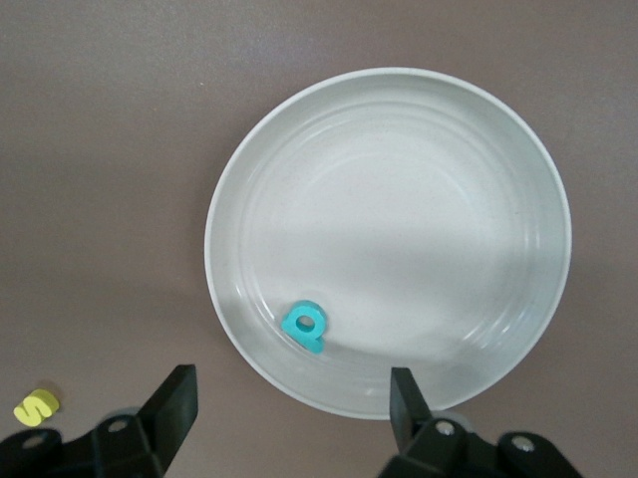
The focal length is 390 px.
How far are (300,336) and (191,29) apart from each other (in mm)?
186

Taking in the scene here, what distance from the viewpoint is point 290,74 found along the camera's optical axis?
21.3cm

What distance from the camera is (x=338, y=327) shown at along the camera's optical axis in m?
0.245

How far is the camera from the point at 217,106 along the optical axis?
218 mm

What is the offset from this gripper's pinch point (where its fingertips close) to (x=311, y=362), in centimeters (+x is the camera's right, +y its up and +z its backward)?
(0.4, -1.9, -8.2)

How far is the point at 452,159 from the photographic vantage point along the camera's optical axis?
0.216 metres

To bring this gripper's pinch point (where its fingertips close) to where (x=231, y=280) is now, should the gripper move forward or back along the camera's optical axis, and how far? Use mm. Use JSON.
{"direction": "forward", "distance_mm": 62}

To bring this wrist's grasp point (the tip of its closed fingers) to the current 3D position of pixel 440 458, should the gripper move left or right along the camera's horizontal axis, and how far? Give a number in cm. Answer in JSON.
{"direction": "right", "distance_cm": 4.0}

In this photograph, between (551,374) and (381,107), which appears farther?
(551,374)

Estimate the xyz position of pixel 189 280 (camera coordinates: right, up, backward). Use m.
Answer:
(-0.083, -0.025, -0.243)

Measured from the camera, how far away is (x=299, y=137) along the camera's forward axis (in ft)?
0.696

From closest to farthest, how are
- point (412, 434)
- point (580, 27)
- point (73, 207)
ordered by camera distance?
1. point (412, 434)
2. point (580, 27)
3. point (73, 207)

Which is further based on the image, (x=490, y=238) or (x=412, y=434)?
(x=490, y=238)

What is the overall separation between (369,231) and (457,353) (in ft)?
0.313

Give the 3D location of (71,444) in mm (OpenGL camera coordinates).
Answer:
(-72, -59, -109)

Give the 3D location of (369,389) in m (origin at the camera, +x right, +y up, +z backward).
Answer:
(0.030, -0.095, -0.245)

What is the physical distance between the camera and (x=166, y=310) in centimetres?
24.8

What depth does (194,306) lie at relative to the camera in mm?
247

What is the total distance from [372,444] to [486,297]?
13.1cm

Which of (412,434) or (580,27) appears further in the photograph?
(580,27)

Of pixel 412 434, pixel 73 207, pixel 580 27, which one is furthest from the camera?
pixel 73 207

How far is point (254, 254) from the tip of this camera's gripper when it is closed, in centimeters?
9.0

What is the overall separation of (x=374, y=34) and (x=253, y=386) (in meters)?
0.230

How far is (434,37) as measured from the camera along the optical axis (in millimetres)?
207

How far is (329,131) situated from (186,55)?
90 mm

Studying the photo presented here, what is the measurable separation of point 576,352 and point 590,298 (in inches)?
1.48

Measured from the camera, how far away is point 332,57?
21.0 cm
